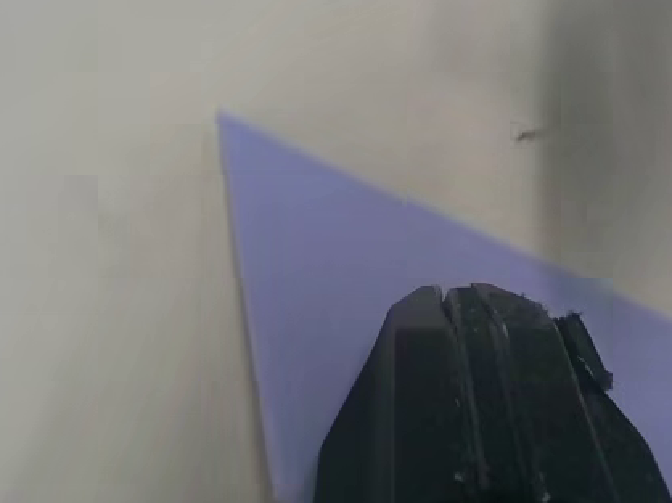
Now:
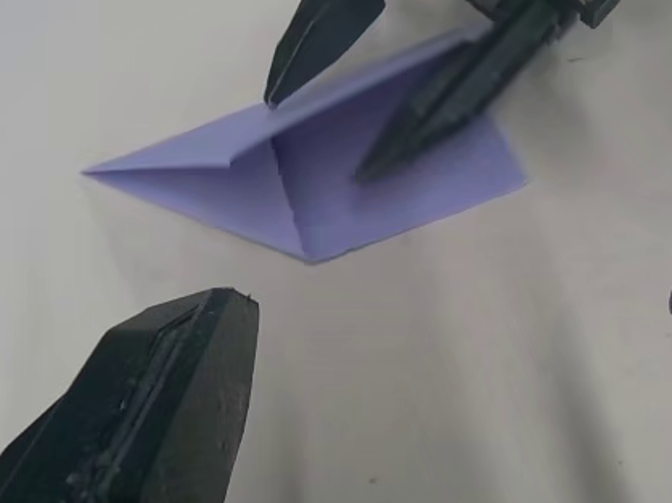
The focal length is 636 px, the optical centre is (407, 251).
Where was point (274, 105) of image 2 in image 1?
moved
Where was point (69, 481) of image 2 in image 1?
on the gripper
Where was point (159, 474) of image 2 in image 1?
on the gripper
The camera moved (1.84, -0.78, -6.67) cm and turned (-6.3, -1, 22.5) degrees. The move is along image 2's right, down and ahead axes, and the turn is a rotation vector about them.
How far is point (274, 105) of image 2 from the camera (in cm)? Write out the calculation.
Same point in image 1: it moved, so can't triangulate
Estimated depth ≈ 21.5 cm
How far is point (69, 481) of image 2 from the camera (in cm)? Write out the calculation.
Same point in image 1: it moves with the camera, so can't triangulate
Estimated depth ≈ 5.8 cm
